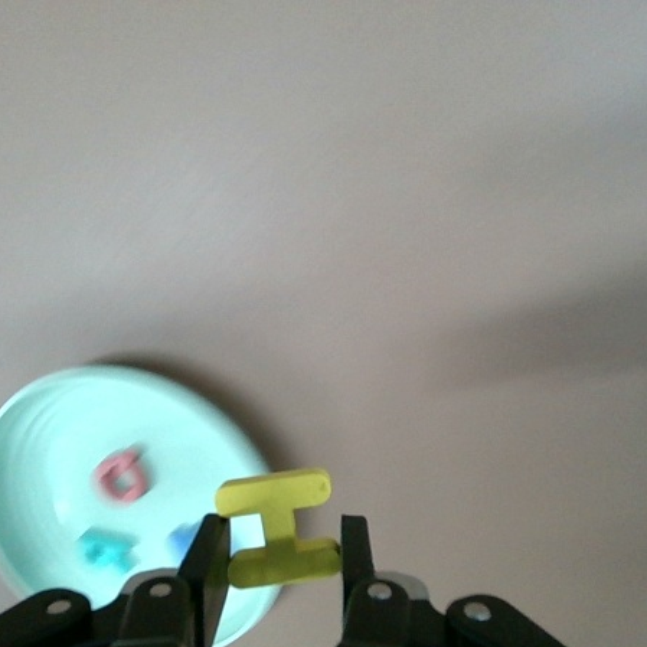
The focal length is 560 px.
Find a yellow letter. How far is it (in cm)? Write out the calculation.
Location: (275, 531)
Edge pixels: (270, 475), (288, 584)
Apparent size = sqrt((288 - 270)^2 + (584 - 475)^2) = 110 px
Physical size: about 2.9 cm
Distance = focal length * physical size / apparent size = 560 * 2.9 / 110 = 14.8 cm
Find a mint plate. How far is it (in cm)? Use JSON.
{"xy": [33, 434], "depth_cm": 34.9}
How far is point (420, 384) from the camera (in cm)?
30.1
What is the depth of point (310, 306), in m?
0.299
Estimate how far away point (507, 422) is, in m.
0.298
